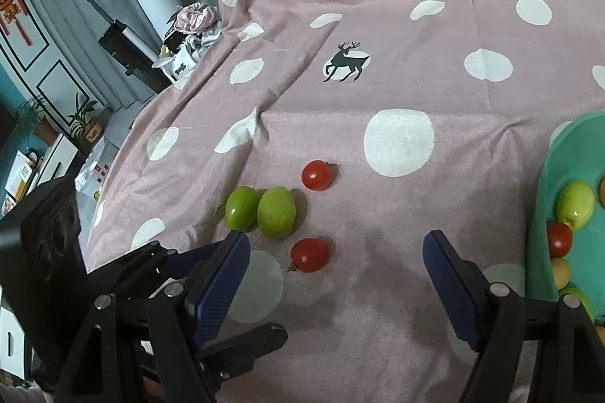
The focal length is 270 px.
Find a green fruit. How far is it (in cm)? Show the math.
Location: (277, 206)
Edges: (274, 237), (278, 186)
Size in the image = √((278 − 274)² + (237 − 186)²) = 51 px
Physical size ≈ 4.6 cm
Depth = focal length × physical size / size in the image = 270 × 4.6 / 51 = 24.4 cm
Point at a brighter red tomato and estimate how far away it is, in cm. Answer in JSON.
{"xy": [559, 236], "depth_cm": 14.8}
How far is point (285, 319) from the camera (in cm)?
19.4
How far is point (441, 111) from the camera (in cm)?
24.4
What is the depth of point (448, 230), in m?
0.198
